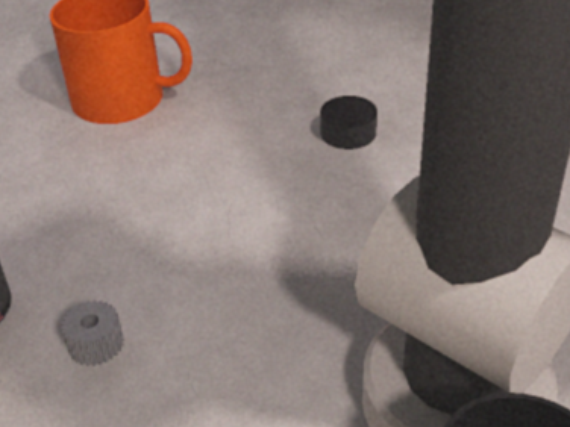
Query: The gear at (93, 332) and the point at (76, 35): distance? [m]
Result: ~0.286 meters
Query: I'd like the distance from the camera to the point at (497, 379). [m]
Result: ~0.415 meters
Query: What's the depth to the gear at (93, 332)? [m]
Result: ~0.545 meters
Query: What's the range from the camera to the point at (548, 250)? [m]
Result: ~0.405 meters
Query: Which is nearer to us in this shot, the point at (505, 361) or the cylinder at (349, 121)?
Result: the point at (505, 361)
Query: Tell which is farther away: the point at (541, 412) or the point at (347, 103).
Result: the point at (347, 103)
Query: Depth reading at the mug at (115, 56)? [m]
Result: ~0.722 meters
